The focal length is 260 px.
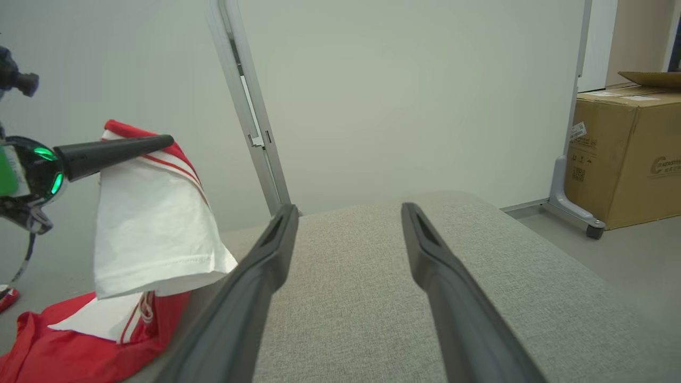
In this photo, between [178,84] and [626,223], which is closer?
[178,84]

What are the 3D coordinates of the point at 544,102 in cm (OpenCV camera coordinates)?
(61.2, -26.2, 77.1)

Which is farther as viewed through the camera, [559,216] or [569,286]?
[559,216]

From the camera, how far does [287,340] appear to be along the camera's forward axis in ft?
0.832

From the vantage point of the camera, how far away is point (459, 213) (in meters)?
0.433

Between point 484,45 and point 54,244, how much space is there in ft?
4.218

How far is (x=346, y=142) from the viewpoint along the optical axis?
728mm

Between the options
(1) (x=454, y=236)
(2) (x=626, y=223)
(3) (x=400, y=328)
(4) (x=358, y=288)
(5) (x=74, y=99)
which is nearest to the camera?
(3) (x=400, y=328)

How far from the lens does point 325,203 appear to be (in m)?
0.791

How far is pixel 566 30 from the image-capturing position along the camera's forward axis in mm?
689

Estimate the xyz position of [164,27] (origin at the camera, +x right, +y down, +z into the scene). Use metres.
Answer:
(-0.397, -0.366, 0.571)

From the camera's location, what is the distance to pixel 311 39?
627 mm

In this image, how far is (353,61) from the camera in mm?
652

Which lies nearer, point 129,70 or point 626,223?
point 129,70

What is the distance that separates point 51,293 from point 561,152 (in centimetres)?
132.1

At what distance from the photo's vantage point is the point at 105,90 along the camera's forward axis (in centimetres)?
59.0

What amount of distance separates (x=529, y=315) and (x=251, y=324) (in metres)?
0.283

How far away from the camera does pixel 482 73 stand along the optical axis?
701mm

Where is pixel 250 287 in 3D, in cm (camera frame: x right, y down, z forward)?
(-2.5, 2.7, 7.2)

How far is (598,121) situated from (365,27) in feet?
2.612

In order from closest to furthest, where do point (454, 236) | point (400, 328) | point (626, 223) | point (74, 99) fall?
1. point (400, 328)
2. point (454, 236)
3. point (74, 99)
4. point (626, 223)

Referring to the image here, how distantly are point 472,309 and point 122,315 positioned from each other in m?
0.409

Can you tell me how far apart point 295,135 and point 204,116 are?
22.9 centimetres
